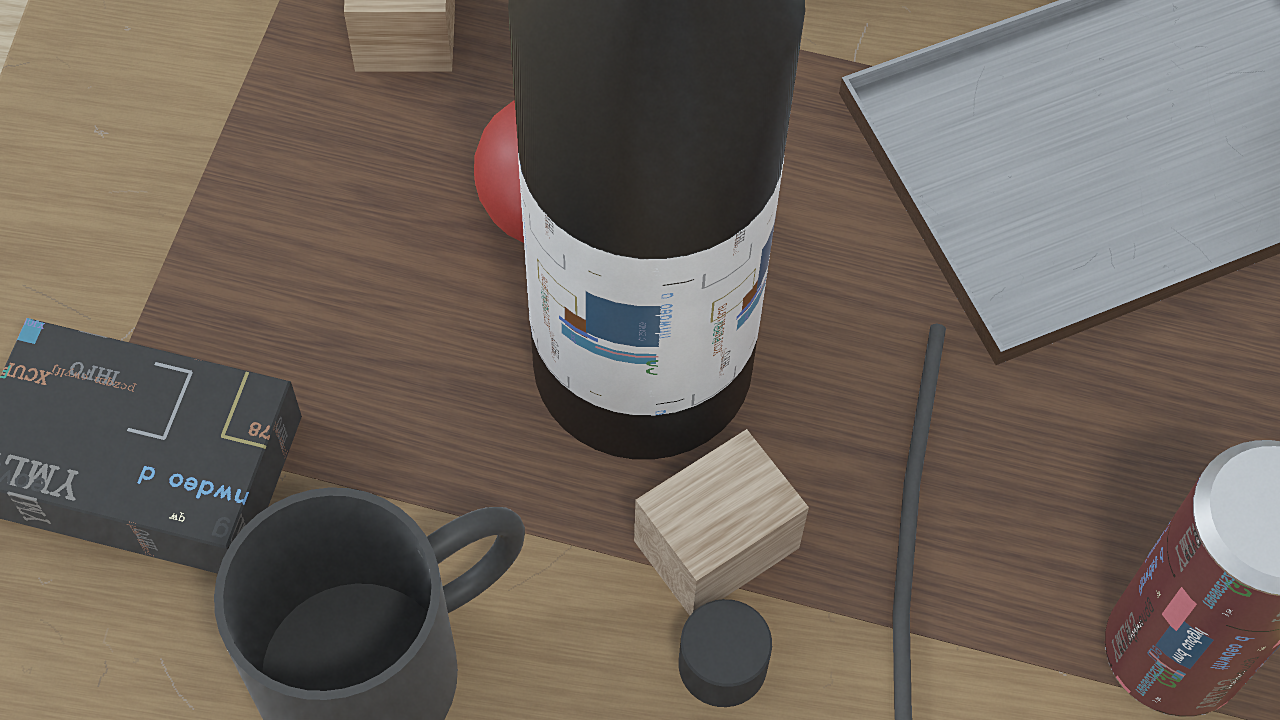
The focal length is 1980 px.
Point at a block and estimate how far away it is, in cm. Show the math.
Location: (719, 522)
Opposite edges: (653, 566), (785, 478)
Apparent size = sqrt((785 - 653)^2 + (566 - 478)^2) = 159 px
True size: about 6.0 cm
Distance from the camera = focal length * true size / apparent size = 1980 * 6.0 / 159 = 74.7 cm
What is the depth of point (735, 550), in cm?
71.3
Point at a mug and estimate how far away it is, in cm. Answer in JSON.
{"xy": [351, 605], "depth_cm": 74.0}
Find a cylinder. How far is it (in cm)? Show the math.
Location: (724, 653)
Opposite edges: (713, 705), (735, 600)
Apparent size = sqrt((735 - 713)^2 + (705 - 600)^2) = 107 px
True size: about 3.9 cm
Distance from the camera = focal length * true size / apparent size = 1980 * 3.9 / 107 = 72.2 cm
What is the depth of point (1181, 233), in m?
0.821
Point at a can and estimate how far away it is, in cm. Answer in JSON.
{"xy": [1205, 591], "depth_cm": 63.5}
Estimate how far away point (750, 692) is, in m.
0.721
